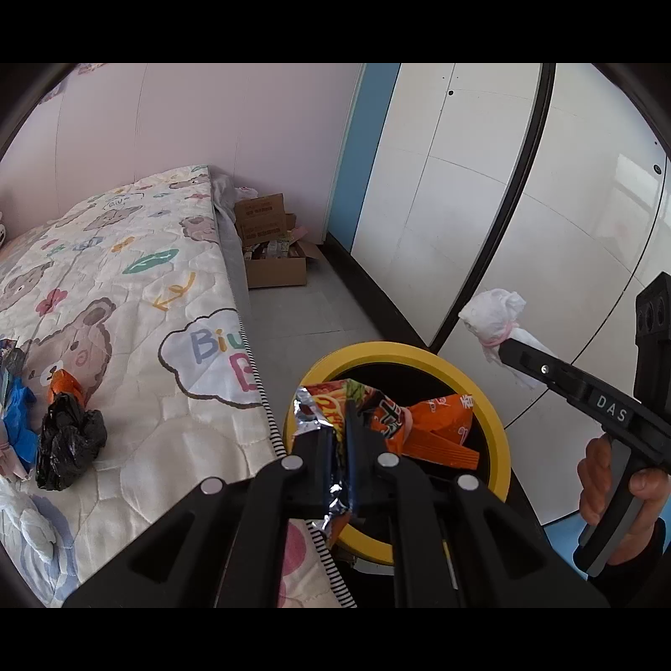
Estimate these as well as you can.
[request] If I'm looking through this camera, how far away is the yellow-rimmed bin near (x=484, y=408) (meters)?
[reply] 0.305 m
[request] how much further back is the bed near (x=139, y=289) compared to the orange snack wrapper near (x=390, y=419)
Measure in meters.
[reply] 0.150 m
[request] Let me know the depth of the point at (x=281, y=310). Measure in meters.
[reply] 1.230 m
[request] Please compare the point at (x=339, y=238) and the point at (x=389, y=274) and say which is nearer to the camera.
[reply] the point at (x=389, y=274)
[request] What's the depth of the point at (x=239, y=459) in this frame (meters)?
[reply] 0.178 m
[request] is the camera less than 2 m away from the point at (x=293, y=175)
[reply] yes
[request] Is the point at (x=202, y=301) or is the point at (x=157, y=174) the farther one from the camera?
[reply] the point at (x=157, y=174)
